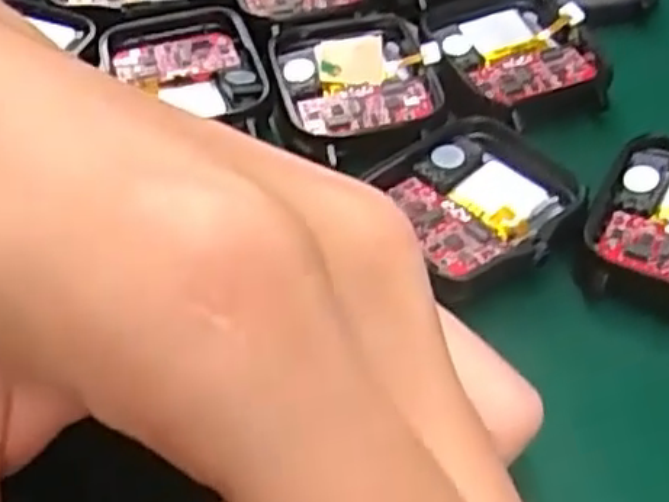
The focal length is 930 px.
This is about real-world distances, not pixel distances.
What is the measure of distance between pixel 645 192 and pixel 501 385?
7.2cm

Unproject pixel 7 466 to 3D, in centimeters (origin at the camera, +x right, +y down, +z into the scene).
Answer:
(-4.1, 2.7, 11.7)

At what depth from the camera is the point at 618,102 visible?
0.222 m

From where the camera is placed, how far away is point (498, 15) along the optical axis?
23.9 centimetres

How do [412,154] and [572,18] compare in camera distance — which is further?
[572,18]

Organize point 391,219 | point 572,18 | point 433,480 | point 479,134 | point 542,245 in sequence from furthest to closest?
point 572,18 → point 479,134 → point 542,245 → point 391,219 → point 433,480

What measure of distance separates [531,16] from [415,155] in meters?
0.067

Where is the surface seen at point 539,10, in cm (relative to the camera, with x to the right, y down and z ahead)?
(5.3, -6.2, 24.2)

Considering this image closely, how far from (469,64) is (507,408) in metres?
0.108

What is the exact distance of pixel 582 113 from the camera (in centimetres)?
21.8

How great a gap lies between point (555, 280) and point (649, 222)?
0.082ft

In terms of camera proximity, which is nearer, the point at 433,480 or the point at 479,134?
the point at 433,480

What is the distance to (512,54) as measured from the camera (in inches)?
9.10

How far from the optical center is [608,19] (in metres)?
0.247

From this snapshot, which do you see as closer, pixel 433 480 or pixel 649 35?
pixel 433 480

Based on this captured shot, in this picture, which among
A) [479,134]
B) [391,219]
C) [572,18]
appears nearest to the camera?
[391,219]

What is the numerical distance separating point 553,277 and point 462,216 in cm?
2.3

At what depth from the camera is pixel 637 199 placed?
0.195m

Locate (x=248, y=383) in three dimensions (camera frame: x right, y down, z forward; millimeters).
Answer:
(-8, 13, 89)

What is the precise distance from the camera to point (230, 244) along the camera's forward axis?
0.093 m

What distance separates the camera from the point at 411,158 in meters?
0.202

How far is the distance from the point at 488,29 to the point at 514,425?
0.406ft

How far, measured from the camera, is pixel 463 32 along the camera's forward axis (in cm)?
23.3
